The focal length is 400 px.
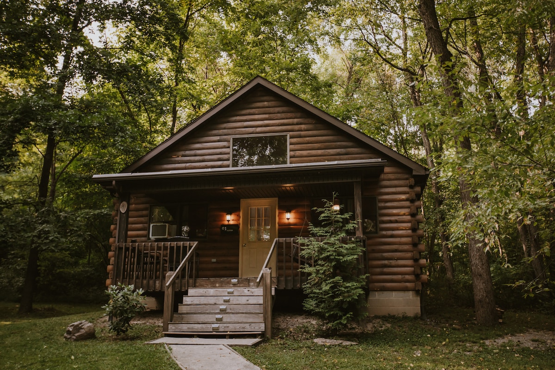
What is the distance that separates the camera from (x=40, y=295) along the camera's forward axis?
17.7 meters

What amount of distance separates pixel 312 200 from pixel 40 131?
9680 millimetres

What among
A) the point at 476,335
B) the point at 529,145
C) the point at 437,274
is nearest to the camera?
the point at 529,145

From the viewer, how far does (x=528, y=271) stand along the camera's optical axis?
1348cm

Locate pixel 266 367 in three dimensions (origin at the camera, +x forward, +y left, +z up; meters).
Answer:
(5.89, 0.17, -2.70)

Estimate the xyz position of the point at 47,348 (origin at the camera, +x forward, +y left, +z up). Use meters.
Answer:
(7.14, 4.13, -2.94)

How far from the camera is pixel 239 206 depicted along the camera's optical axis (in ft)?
40.5

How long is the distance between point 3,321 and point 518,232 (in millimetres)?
18328

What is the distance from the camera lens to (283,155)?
40.4 feet

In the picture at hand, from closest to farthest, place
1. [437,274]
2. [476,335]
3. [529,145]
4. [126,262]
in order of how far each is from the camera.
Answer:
[529,145], [476,335], [126,262], [437,274]

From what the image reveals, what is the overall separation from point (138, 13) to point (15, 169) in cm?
764

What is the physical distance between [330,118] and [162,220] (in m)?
6.13

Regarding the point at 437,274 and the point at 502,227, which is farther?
the point at 437,274

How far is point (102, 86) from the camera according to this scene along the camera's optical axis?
1543 centimetres

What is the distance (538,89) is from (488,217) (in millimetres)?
2245

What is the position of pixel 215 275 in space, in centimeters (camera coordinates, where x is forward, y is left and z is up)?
(1209, 189, -276)

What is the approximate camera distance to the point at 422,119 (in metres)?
7.13

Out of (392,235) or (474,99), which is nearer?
(474,99)

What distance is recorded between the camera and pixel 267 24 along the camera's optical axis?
20281 mm

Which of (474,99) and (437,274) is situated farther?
(437,274)

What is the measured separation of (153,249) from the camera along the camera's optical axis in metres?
10.9

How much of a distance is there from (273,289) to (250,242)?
3342 millimetres

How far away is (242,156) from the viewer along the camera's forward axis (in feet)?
41.1
